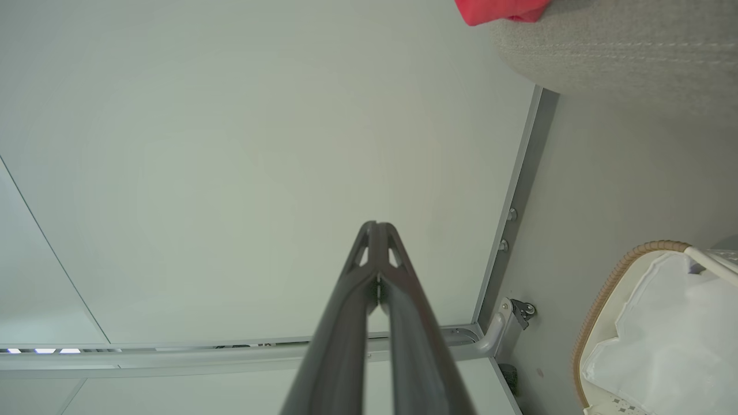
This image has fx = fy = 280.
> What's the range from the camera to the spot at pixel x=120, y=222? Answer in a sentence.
That's 65.9 centimeters.
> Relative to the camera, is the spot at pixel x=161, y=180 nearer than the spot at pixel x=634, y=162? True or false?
false
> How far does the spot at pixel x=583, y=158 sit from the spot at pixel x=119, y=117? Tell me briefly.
About 96.2 centimeters.
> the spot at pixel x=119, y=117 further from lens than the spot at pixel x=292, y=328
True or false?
false
